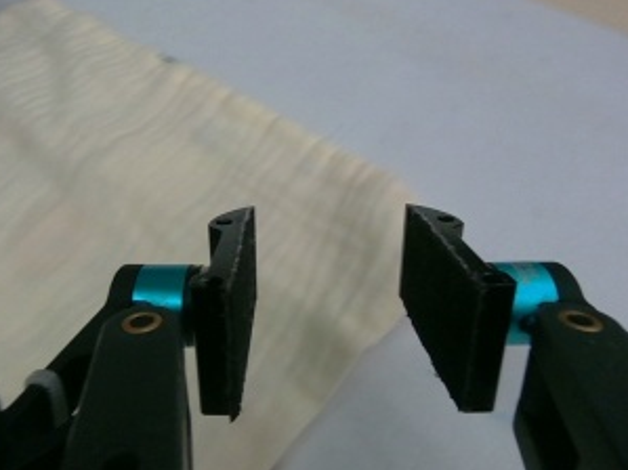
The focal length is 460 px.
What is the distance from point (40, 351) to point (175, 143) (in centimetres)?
10.4

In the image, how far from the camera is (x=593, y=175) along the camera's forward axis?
192 millimetres

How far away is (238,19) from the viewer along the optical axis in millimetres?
251

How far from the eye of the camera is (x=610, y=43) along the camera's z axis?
22.9 cm

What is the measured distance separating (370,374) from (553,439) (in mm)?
92

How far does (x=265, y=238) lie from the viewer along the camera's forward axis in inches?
7.20

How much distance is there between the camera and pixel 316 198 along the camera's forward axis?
19.2 cm

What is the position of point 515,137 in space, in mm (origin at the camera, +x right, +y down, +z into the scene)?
(87, -43, 203)

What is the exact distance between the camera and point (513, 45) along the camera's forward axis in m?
0.23

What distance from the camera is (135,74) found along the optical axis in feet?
0.77

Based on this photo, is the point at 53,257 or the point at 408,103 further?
the point at 408,103

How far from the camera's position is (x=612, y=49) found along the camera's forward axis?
227 mm

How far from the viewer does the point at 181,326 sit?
0.239ft

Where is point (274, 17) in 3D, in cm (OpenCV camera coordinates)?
(-2.3, -12.1, 25.1)

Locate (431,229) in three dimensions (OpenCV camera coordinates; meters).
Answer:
(0.023, -0.001, 0.092)

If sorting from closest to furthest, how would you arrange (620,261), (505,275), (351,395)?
1. (505,275)
2. (351,395)
3. (620,261)

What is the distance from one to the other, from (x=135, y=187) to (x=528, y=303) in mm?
169

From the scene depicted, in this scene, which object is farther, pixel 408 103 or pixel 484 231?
pixel 408 103

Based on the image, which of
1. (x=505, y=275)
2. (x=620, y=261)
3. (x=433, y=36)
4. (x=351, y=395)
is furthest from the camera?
(x=433, y=36)

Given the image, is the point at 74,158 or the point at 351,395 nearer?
the point at 351,395

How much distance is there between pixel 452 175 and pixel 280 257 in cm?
8.0

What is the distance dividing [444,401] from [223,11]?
231 mm

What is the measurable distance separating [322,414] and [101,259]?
0.348 ft
